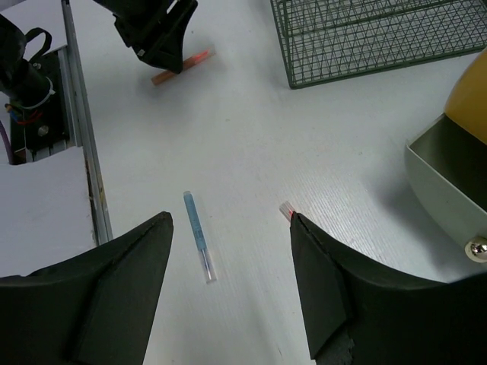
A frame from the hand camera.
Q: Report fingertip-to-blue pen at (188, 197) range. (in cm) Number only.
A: 25.4
